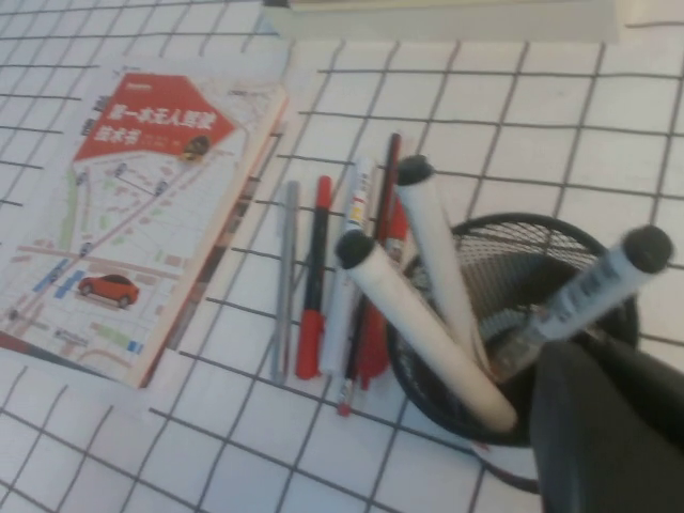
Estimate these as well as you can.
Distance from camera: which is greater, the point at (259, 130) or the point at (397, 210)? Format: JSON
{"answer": "point at (259, 130)"}

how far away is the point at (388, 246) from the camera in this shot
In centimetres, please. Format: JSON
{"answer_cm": 38.9}

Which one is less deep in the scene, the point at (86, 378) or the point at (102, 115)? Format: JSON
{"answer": "point at (86, 378)"}

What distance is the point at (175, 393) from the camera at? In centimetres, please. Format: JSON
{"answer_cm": 40.9}

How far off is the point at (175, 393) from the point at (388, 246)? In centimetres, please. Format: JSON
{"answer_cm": 16.3}

